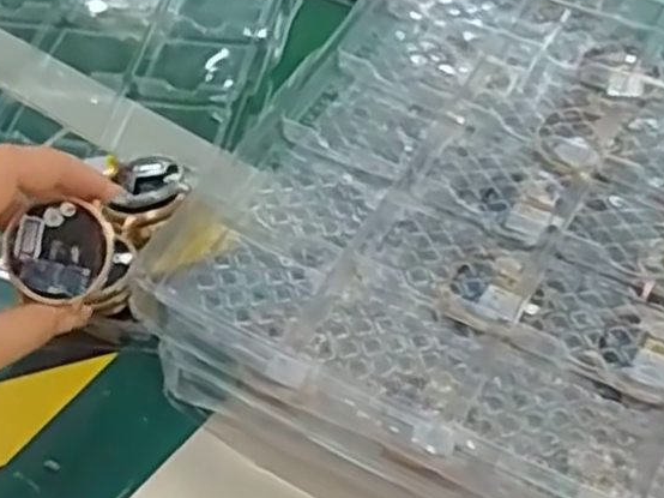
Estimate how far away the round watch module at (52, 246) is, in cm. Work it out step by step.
Edges: (2, 253), (114, 253)
Real size: about 4.6 cm
Apparent size = 114 - 2 = 112 px
Focal length: about 900 px
Depth = focal length * real size / apparent size = 900 * 4.6 / 112 = 37.0 cm
